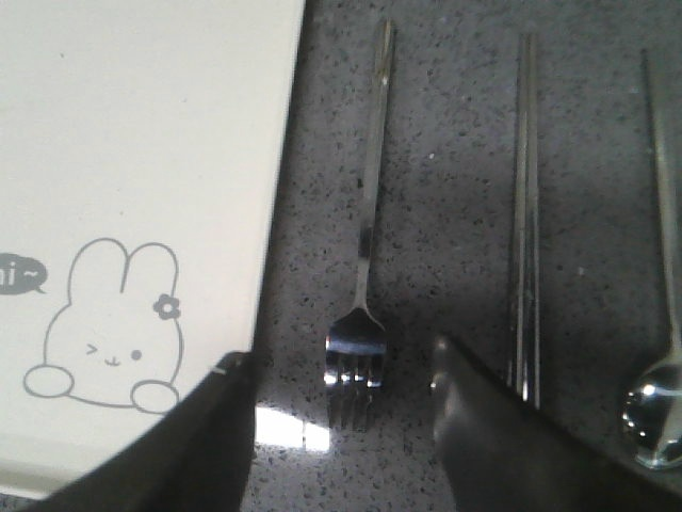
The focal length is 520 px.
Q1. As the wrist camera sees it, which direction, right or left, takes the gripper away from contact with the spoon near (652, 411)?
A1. Left.

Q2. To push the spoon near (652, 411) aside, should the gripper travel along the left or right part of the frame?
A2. Right.

